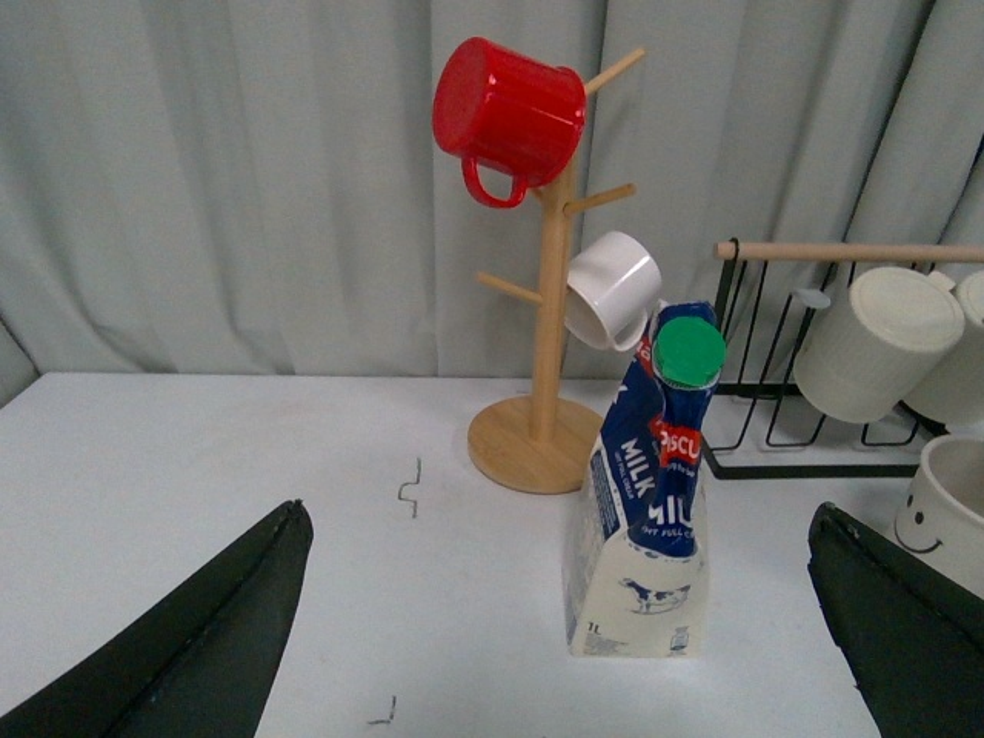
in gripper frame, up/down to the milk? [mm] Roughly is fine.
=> In the wrist view, the vertical jog that puts the tool tip in line with the milk is 131 mm down.
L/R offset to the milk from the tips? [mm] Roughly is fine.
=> The arm's lateral step to align the jaws with the milk is 62 mm to the right.
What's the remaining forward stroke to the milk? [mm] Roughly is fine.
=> In the gripper's forward direction, the gap from the tips to the milk measures 135 mm.
